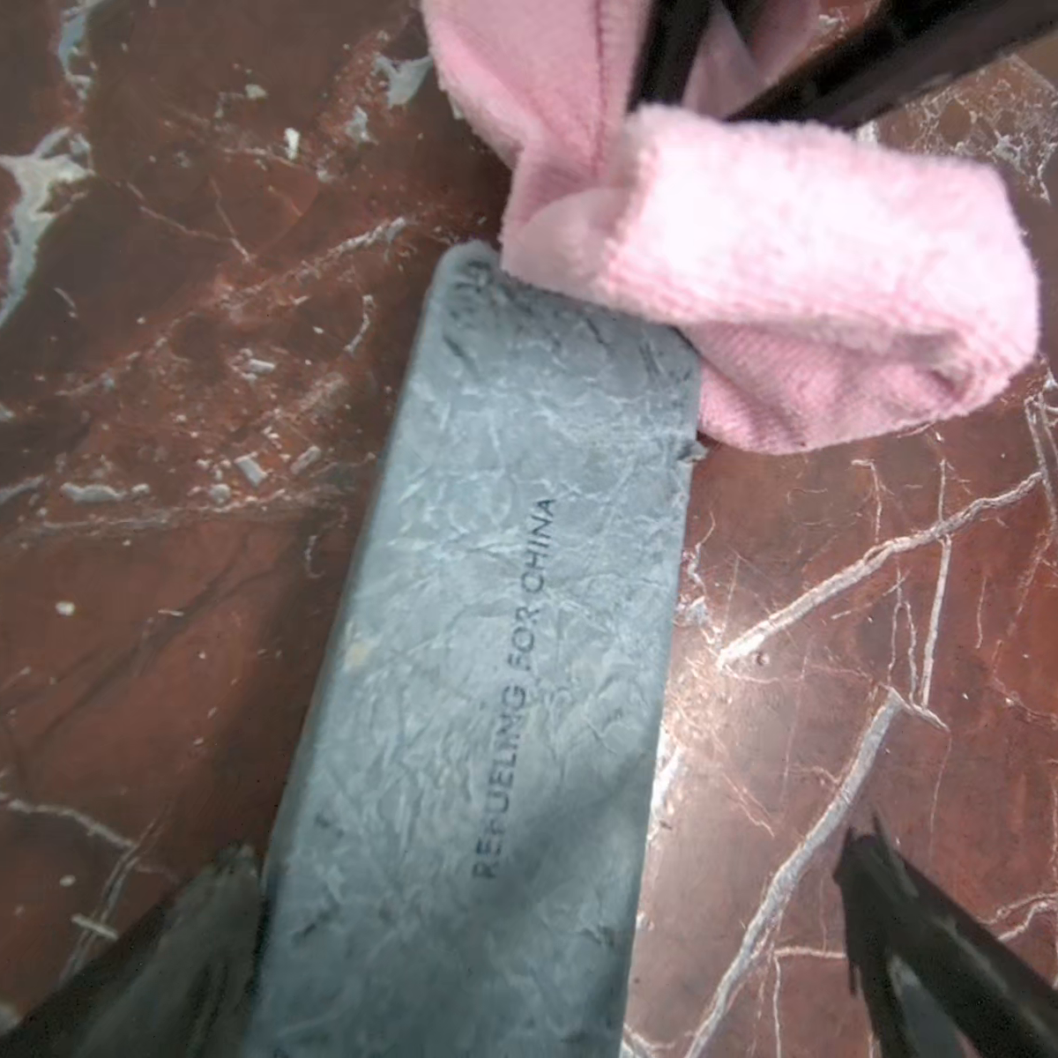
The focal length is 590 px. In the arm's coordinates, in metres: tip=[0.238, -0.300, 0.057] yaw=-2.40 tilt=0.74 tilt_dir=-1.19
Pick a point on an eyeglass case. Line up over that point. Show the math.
Eyeglass case: at (505, 640)
Where the gripper would land: (531, 840)
Error right in the image ≈ -0.006 m
Error up in the image ≈ 0.034 m
Image right, in the arm's axes = (cos(yaw), sin(yaw)) = (cos(-2.40), sin(-2.40)) = (-0.737, -0.675)
Image up, in the arm's axes = (-sin(yaw), cos(yaw)) = (0.675, -0.737)
Move = error right · image right + error up · image up = -0.006 · (-0.737, -0.675) + 0.034 · (0.675, -0.737) = (0.027, -0.021) m
New position = tip + move = (0.238, -0.300) + (0.027, -0.021) = (0.265, -0.321) m
Length of the move = √(0.027² + (-0.021)²) = 0.034 m
Lined up to begin with (within 0.02 m)? 0.034 ≥ 0.02, so no
